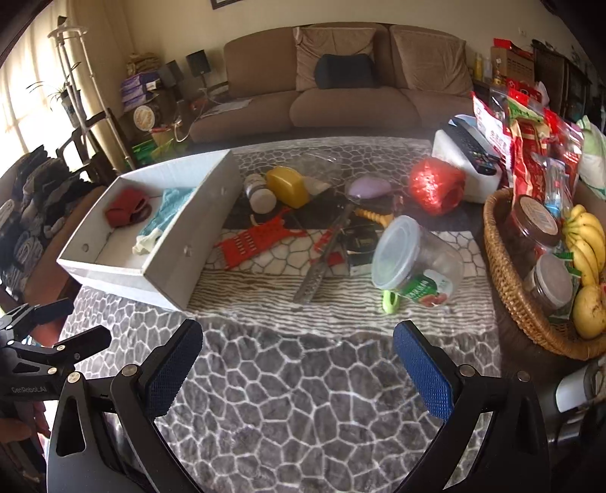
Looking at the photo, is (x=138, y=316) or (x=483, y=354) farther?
(x=138, y=316)

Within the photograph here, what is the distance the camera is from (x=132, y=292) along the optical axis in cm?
30.5

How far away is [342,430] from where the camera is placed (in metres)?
0.187

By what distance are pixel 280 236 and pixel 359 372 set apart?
235mm

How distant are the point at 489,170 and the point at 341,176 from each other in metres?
0.291

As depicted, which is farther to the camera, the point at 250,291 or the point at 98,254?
the point at 98,254

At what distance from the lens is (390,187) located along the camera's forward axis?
41.6cm

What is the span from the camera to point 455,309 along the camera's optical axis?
0.818 ft

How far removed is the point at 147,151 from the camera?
1.375 metres

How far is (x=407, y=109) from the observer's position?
0.876 metres

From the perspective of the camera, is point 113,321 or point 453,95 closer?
point 113,321

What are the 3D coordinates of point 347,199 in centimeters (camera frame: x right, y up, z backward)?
(9.2, 9.8, -42.4)

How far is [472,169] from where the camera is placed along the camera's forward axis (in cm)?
31.1

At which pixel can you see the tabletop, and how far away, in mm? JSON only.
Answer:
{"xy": [288, 399], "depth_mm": 220}

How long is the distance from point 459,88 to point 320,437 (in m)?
1.765

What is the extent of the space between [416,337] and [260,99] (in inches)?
58.12

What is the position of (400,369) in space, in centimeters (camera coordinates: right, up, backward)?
(11.5, -13.2, -22.0)

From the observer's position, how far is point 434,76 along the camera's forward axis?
961 millimetres

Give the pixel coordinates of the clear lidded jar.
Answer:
(417, 262)
